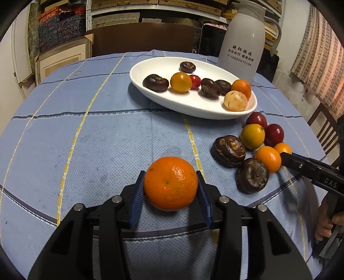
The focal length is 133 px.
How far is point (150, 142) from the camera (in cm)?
15.9
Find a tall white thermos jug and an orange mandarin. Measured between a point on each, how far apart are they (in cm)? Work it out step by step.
Tall white thermos jug: at (242, 40), depth ≈ 25.4 cm
Orange mandarin: at (171, 183), depth ≈ 9.0 cm
Difference in the image plane ≈ 38.1 cm
Depth difference = 25.4 - 9.0 = 16.4 cm
Distance = sqrt(difference in the image plane^2 + depth difference^2) = sqrt(38.1^2 + 16.4^2) = 41.5 cm
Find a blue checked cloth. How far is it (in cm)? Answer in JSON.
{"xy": [96, 133], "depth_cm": 15.8}
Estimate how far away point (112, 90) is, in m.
0.23
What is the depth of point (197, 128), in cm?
18.3
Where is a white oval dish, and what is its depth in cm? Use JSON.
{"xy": [163, 101], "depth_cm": 16.2}
